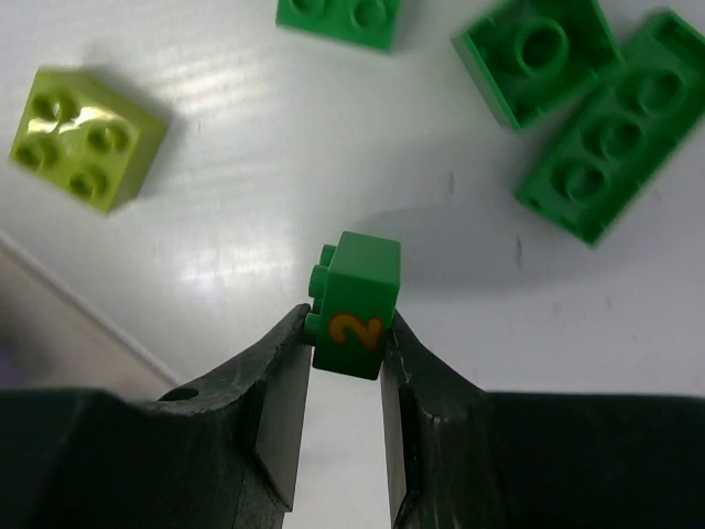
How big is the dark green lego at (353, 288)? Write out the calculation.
Physical size ≈ 4.4 cm
Opposite edges: (336, 371), (364, 236)
Size in the image = √((364 − 336)² + (371 − 236)²) = 138 px
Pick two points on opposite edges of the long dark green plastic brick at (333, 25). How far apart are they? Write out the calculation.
Physical size ≈ 3.1 cm
Opposite edges: (278, 25), (396, 25)
Size in the image = 396 − 278 = 118 px
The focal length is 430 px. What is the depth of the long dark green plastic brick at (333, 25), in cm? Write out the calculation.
Depth = focal length × physical size ÷ size in the image = 430 × 3.1 ÷ 118 = 11.3 cm
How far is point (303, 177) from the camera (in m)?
0.149
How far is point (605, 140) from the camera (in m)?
0.132
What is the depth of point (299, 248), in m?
0.160
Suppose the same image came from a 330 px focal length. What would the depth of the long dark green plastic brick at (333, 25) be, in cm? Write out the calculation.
Depth = focal length × physical size ÷ size in the image = 330 × 3.1 ÷ 118 = 8.7 cm
